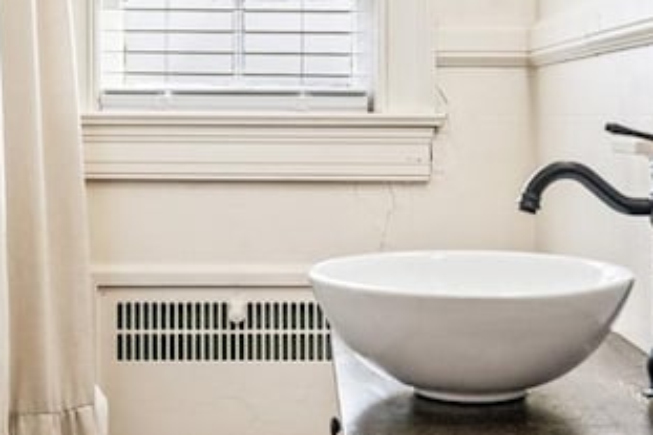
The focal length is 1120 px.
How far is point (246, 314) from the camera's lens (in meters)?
2.40

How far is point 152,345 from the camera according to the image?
2.39 m

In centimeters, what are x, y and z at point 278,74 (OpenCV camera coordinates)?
(-11, -31, 246)

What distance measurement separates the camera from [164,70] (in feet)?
8.01

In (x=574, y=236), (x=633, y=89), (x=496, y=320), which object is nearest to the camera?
(x=496, y=320)

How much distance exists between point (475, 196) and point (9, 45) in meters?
1.02

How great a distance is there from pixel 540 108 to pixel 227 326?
31.7 inches

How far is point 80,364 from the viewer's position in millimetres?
2194

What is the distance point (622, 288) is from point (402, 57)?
120 centimetres

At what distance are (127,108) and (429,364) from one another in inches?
52.0

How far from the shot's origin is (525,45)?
239 centimetres

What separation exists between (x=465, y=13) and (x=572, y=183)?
0.49 meters

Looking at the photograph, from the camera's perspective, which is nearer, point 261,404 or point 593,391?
point 593,391

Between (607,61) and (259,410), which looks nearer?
(607,61)

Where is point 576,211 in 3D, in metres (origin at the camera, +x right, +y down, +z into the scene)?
(0.46, -0.01, 2.10)

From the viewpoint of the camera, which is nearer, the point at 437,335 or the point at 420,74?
the point at 437,335

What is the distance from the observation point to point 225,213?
2396 mm

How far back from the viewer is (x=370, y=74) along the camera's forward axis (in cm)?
246

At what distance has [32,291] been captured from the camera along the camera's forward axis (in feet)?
7.00

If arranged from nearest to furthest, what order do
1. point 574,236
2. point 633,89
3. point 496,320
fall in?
point 496,320 → point 633,89 → point 574,236

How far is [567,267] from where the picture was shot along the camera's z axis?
1594 millimetres

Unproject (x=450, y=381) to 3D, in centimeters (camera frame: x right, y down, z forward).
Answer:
(14, 19, 131)

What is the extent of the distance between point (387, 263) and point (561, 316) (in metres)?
0.44
